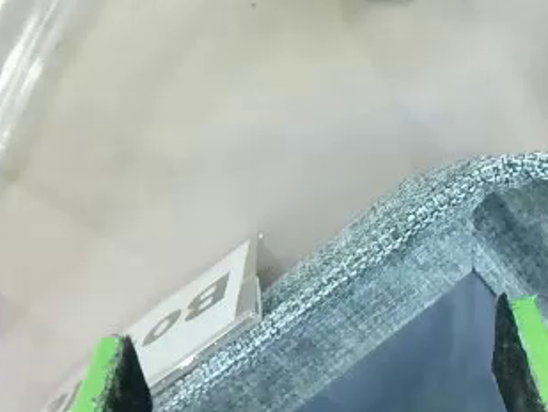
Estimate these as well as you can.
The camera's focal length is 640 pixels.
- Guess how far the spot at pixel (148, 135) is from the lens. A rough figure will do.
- 263 millimeters
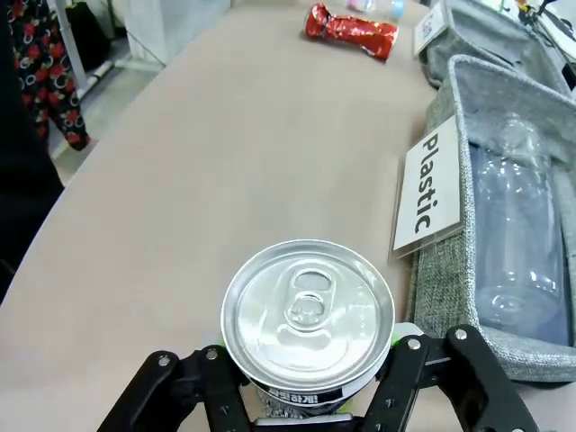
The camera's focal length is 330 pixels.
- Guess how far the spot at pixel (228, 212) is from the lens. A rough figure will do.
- 261 millimeters
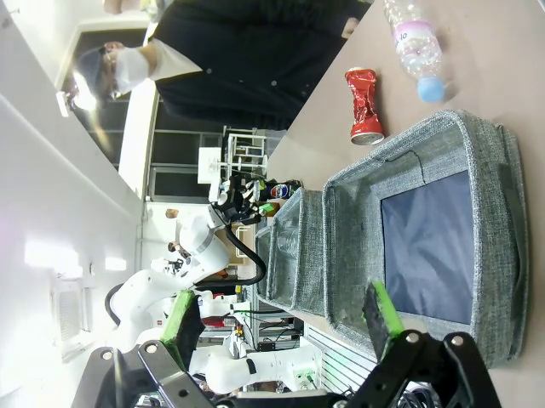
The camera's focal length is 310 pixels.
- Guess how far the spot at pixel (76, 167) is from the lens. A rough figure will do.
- 2763 millimeters
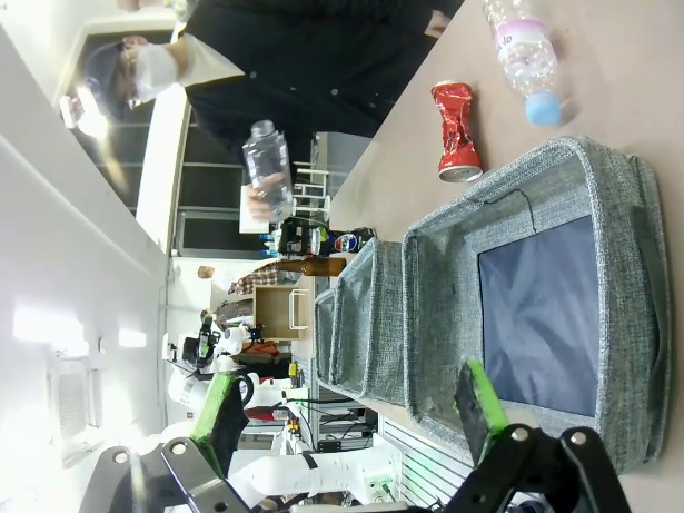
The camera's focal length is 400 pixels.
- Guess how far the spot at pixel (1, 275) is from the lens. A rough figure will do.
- 1750 millimeters
